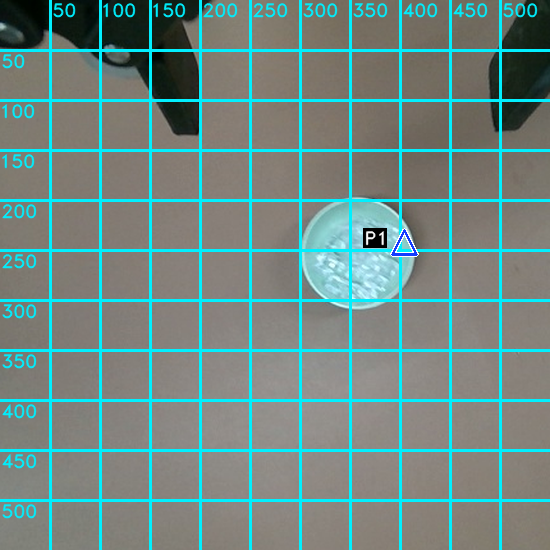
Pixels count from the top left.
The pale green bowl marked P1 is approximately 13.6 centimeters in width.
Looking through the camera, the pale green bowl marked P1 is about 59.7 centimeters away.
